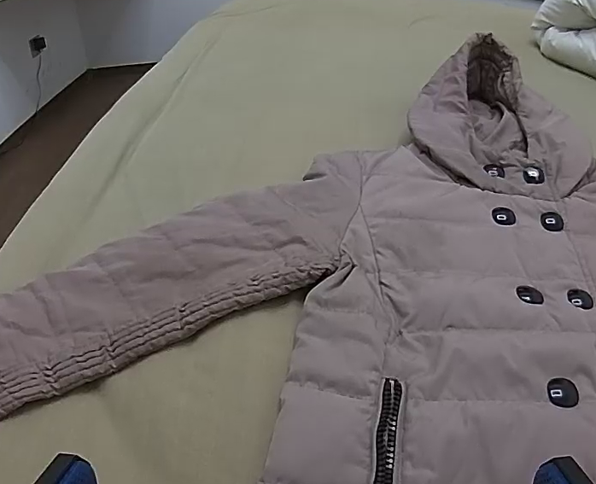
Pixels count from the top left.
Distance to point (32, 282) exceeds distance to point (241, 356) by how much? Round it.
It's 0.07 metres farther away.
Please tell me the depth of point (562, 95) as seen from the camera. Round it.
Approximately 0.93 metres.
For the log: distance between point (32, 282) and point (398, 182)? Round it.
0.43 metres
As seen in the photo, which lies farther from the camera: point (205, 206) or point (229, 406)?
Point (205, 206) is more distant.
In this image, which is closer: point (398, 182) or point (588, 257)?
It looks like point (588, 257) is nearer.
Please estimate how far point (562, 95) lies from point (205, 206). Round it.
It's about 0.75 metres.
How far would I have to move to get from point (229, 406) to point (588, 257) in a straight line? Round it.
Somewhere around 0.39 metres.
